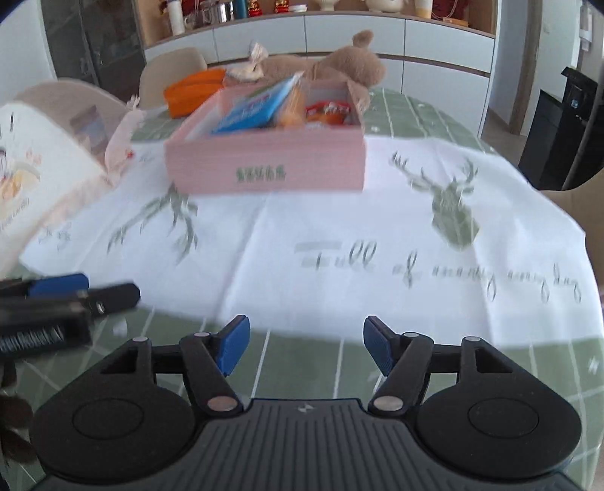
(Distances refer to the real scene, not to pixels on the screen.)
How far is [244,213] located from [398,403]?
8.92 inches

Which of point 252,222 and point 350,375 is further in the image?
point 252,222

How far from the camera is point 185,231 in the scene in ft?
0.811

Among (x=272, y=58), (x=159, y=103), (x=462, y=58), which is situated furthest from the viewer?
(x=159, y=103)

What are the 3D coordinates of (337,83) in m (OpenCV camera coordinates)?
(0.049, -0.246, 0.350)

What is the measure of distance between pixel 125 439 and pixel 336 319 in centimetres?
15.4

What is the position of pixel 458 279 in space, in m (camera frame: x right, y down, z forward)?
(0.119, 0.019, 0.193)

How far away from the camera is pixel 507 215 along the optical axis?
0.763 ft

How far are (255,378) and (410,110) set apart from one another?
483mm

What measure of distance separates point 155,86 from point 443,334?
57.08 inches

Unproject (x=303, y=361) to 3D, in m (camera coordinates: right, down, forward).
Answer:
(0.000, 0.065, 0.163)

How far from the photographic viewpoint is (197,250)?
230 mm

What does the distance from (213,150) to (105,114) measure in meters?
0.530

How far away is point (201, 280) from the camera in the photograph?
20.9 centimetres

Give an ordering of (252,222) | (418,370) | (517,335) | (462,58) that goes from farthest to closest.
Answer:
(462,58) > (252,222) > (517,335) > (418,370)

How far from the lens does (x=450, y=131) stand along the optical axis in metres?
0.366

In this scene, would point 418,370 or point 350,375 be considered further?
point 350,375

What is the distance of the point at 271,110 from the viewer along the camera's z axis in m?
0.239

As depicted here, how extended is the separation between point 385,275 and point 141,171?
13.79 inches

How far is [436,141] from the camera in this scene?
34.0 cm

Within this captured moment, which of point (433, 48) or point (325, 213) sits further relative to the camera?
point (433, 48)

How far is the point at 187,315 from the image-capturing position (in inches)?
7.43

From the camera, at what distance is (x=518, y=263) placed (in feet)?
0.640
